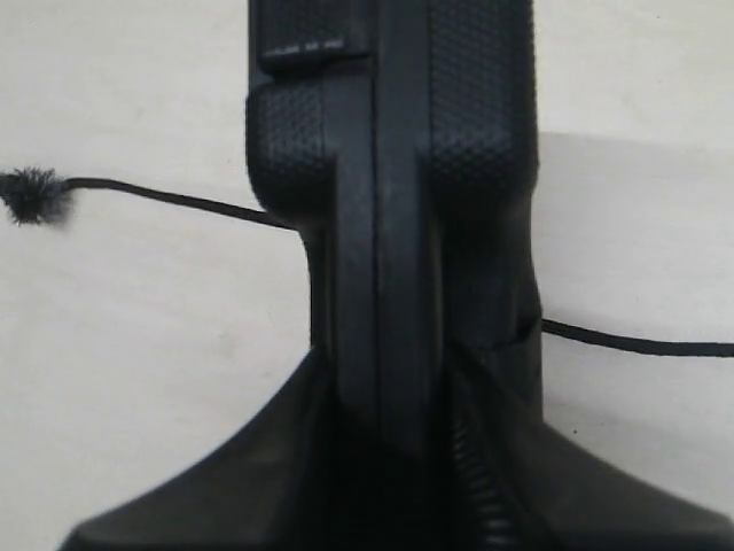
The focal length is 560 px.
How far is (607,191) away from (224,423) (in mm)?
261

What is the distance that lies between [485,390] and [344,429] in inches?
0.97

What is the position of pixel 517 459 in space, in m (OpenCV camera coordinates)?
(0.019, 0.026, 0.071)

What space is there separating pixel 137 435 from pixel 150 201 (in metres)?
0.156

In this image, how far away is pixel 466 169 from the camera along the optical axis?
93 millimetres

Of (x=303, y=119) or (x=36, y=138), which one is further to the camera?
(x=36, y=138)

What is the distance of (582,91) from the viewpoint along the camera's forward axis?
30.5 cm

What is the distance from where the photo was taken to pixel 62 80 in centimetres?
42.6

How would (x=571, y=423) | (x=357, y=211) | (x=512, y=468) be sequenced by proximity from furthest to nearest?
(x=571, y=423) > (x=357, y=211) > (x=512, y=468)

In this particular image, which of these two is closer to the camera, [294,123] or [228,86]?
[294,123]

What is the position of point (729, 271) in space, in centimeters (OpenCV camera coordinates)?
(17.5, 0.8, 27.5)

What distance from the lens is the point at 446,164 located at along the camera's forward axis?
93 millimetres

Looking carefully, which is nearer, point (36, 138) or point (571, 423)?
point (571, 423)

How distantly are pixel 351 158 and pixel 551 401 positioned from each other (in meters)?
0.240

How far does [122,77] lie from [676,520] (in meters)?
0.435

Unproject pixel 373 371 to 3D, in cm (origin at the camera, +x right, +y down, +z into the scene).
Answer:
(0.1, 1.9, 9.4)

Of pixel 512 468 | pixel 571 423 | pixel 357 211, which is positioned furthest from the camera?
pixel 571 423

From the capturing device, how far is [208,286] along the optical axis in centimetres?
36.7

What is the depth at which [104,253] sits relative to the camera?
0.396m

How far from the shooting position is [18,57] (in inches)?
17.46

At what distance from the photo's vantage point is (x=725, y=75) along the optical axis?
11.18 inches

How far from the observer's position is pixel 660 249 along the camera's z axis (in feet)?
0.936

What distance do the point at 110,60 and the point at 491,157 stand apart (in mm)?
400
